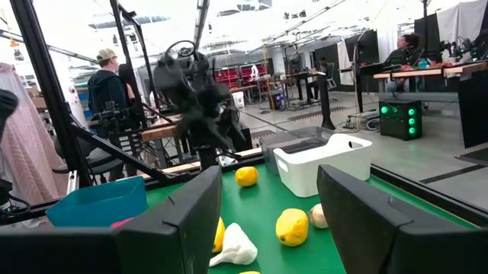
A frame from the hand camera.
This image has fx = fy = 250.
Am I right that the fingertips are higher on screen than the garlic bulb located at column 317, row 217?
Yes.
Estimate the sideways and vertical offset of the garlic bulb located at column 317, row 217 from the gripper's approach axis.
You'd move 11.3 cm right and 21.6 cm down.
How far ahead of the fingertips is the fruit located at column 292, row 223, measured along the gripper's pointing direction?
Roughly 21.5 cm ahead of the tips.
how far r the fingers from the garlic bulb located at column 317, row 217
I estimate 34.3 cm.
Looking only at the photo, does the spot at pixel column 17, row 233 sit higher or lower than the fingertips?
In the photo, the spot at pixel column 17, row 233 appears lower than the fingertips.
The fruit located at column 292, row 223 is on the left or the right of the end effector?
Looks like right.
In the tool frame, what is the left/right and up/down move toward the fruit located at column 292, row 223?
Go 6.5 cm right and 20.6 cm down.
